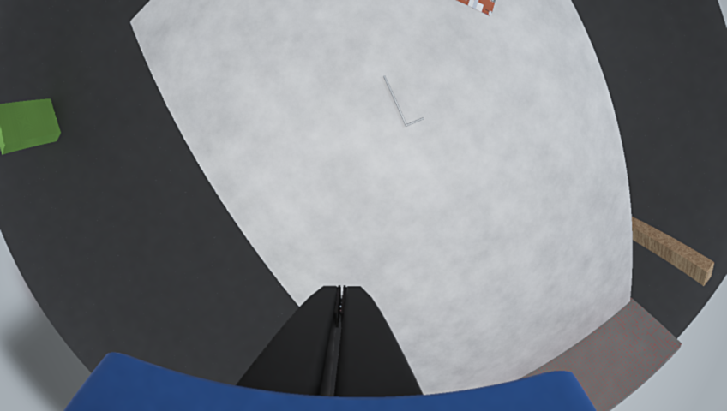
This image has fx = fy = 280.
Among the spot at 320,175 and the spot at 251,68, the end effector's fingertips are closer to the spot at 320,175.
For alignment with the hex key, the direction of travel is right.
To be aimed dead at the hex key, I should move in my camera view up.
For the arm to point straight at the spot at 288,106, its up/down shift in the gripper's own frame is 9.1 centimeters up.
